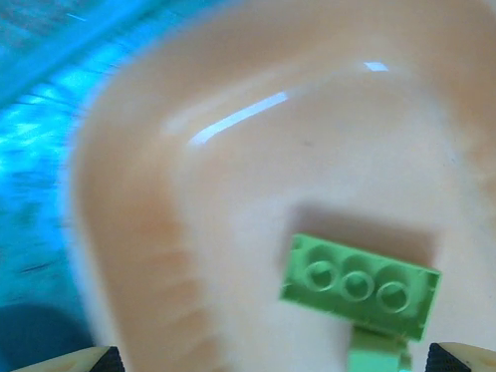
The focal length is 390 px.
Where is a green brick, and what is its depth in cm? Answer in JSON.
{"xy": [379, 292], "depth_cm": 16.7}
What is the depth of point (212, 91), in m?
0.16
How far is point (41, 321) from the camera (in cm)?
20.5
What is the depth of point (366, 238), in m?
0.18
